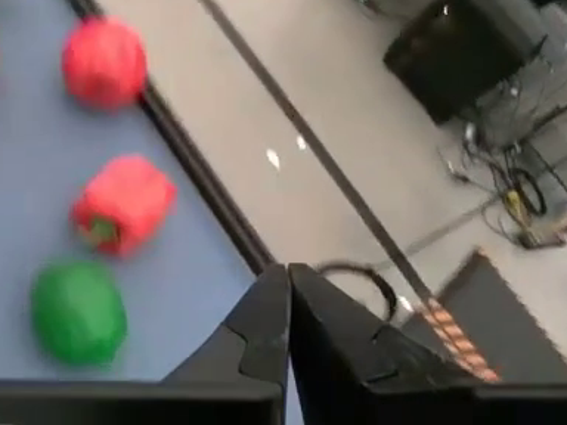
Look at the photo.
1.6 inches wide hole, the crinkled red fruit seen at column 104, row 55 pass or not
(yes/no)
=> No.
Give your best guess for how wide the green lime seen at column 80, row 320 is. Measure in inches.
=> 2.5
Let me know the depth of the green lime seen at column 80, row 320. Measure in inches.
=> 13.2
